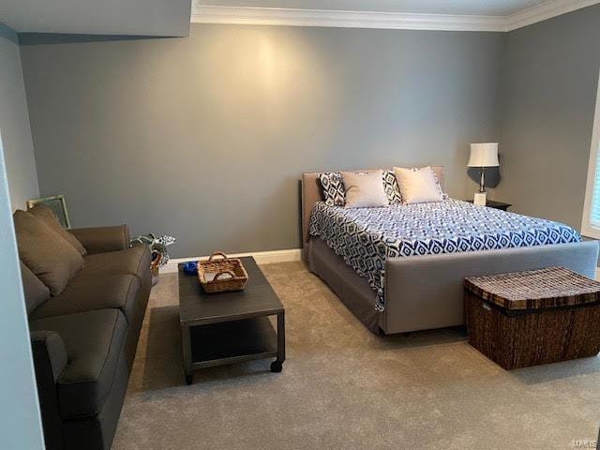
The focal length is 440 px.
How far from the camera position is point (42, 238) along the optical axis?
8.76 ft

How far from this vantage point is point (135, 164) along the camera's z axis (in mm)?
4180

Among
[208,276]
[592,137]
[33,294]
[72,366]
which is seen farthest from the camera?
[592,137]

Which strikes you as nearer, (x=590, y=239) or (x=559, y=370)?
(x=559, y=370)

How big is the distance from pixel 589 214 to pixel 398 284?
7.82 ft

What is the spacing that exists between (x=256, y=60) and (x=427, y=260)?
266 cm

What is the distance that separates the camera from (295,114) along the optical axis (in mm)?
4465

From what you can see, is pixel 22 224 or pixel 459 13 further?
pixel 459 13

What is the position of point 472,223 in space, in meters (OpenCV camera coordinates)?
(1.30, -0.01, 3.30)

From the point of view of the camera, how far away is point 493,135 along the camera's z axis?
16.6ft

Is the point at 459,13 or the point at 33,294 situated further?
the point at 459,13

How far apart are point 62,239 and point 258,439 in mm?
1878

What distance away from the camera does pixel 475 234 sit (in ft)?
9.81

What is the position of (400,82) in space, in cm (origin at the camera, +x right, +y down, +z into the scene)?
(107, -151, 468)

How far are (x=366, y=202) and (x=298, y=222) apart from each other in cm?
85

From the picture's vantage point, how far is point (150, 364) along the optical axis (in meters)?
2.65

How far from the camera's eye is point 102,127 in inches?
160

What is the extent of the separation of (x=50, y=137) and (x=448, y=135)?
4021 mm

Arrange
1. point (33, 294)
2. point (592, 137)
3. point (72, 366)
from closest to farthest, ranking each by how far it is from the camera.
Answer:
point (72, 366) → point (33, 294) → point (592, 137)

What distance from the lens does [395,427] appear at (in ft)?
6.68

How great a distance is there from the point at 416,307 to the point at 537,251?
3.04 ft

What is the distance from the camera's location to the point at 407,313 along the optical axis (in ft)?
9.18

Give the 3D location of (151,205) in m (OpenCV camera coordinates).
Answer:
(-1.44, -0.19, 4.28)
